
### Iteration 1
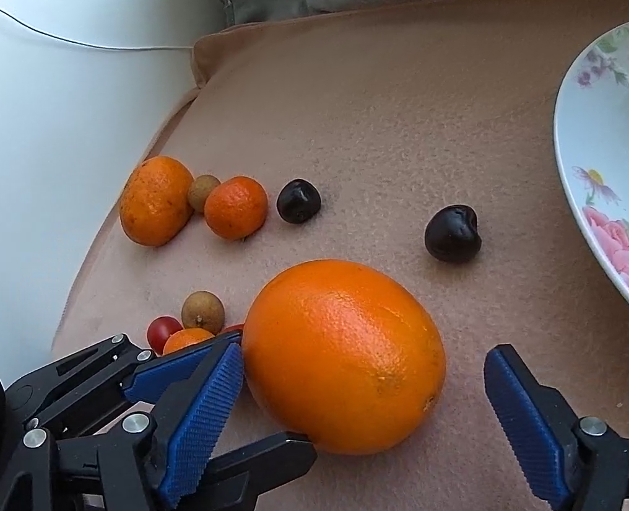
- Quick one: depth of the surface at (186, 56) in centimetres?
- 40 cm.
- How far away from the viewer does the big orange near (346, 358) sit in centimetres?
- 10 cm.

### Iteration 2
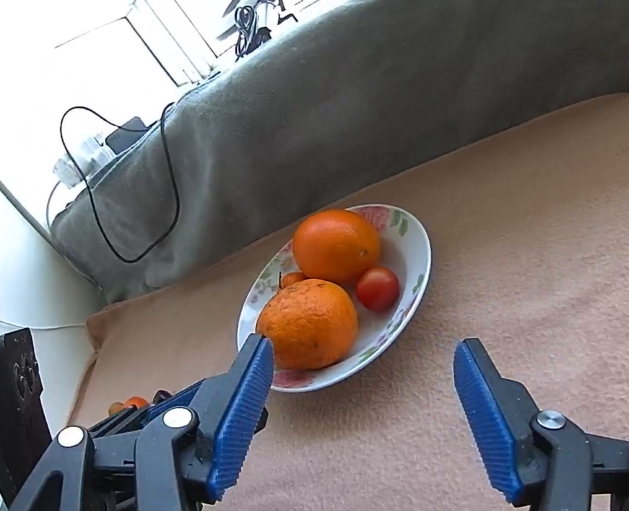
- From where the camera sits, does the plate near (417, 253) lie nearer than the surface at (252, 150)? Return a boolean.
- True
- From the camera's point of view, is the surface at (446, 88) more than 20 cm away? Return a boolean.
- True
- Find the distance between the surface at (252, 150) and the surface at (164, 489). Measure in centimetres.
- 34 cm.

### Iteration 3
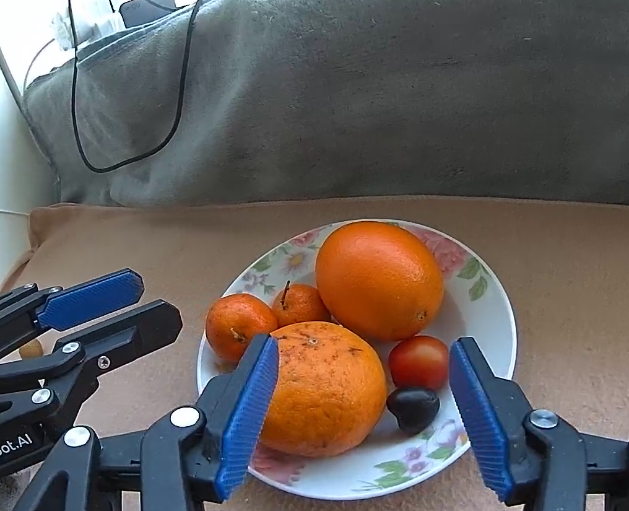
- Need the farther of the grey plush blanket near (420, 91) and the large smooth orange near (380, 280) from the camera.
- The grey plush blanket.

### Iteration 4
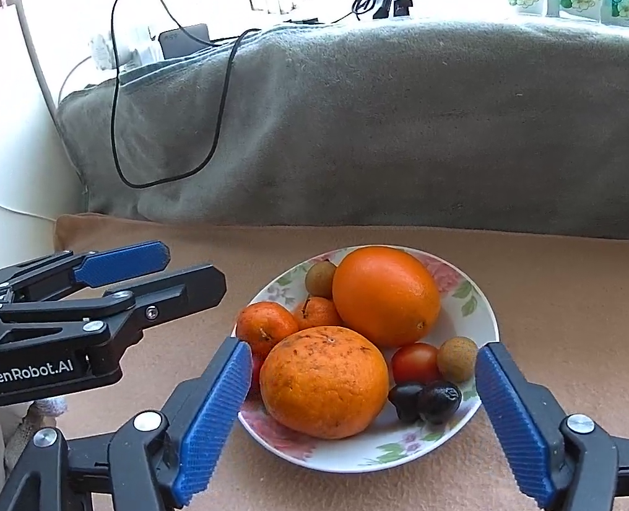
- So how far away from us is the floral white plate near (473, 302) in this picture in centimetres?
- 24 cm.
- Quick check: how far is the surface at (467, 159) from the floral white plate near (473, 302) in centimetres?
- 11 cm.
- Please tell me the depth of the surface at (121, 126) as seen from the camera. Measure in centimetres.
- 37 cm.
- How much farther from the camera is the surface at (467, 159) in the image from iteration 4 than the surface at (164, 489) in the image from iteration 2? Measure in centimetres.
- 21 cm.
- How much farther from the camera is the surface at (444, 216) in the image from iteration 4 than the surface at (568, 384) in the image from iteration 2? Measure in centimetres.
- 15 cm.
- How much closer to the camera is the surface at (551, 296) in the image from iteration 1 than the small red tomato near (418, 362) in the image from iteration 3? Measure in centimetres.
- 6 cm.
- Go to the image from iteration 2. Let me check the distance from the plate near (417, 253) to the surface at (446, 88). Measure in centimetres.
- 15 cm.
